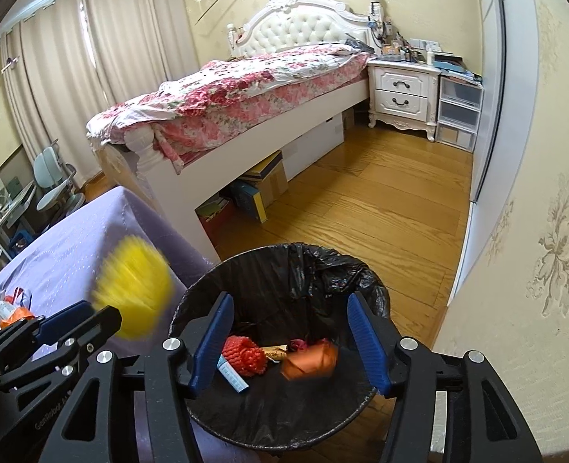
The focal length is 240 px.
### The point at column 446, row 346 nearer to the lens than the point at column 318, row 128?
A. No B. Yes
B

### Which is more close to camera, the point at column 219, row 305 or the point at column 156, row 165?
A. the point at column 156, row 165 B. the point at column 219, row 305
B

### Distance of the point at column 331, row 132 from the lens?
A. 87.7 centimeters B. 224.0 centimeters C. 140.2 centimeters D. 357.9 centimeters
C

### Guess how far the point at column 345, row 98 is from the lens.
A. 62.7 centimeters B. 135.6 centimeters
B

